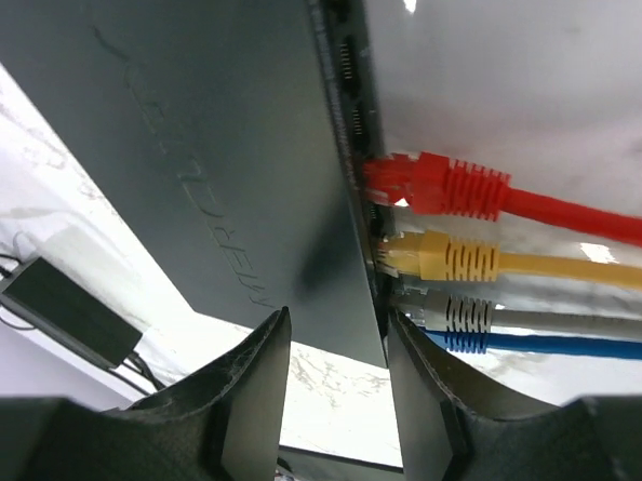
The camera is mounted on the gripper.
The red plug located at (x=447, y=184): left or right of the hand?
right
